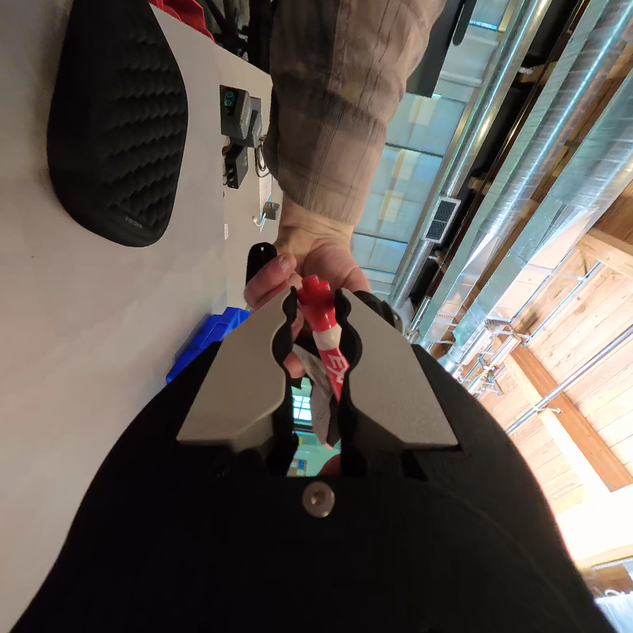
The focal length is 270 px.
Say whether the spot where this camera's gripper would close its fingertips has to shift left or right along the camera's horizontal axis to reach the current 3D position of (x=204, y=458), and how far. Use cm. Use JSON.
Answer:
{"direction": "left", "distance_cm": 2.6}

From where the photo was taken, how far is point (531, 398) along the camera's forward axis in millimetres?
2461

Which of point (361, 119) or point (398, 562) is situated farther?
point (361, 119)

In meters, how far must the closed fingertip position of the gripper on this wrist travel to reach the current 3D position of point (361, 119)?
0.120

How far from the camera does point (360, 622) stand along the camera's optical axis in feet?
0.121

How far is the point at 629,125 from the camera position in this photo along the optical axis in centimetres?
177.8

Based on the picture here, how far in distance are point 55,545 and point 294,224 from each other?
341 millimetres

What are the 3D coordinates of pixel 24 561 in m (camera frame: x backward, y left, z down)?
(-0.200, 0.220, 0.184)

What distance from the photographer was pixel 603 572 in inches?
68.52

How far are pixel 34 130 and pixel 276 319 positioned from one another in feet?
0.639

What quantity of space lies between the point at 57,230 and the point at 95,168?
0.164 feet

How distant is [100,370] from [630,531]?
8.378ft

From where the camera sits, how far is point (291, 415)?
0.080 meters

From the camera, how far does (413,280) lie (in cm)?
498.2

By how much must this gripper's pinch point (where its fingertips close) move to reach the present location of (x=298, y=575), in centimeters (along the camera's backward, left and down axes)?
(11.2, 0.3, 5.5)

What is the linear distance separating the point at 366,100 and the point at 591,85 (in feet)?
11.177

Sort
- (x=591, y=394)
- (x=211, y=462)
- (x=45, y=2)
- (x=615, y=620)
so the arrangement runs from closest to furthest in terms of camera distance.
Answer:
(x=211, y=462)
(x=45, y=2)
(x=615, y=620)
(x=591, y=394)

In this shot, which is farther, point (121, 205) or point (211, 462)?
point (121, 205)

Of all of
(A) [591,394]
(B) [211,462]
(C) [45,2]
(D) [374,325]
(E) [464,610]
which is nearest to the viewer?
(E) [464,610]

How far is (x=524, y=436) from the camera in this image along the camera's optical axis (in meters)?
2.834

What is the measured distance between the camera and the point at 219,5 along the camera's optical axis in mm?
1820

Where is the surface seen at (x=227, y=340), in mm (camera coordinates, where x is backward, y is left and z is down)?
(-95, 32, 9)

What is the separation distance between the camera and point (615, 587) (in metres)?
1.752

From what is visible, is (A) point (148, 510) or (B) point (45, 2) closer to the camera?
(A) point (148, 510)

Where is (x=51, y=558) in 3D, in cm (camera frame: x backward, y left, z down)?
(-22.6, 22.6, 20.6)

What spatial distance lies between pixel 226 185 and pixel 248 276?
53.7cm

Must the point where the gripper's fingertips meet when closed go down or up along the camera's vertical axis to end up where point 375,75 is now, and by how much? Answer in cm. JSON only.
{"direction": "up", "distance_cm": 13.1}
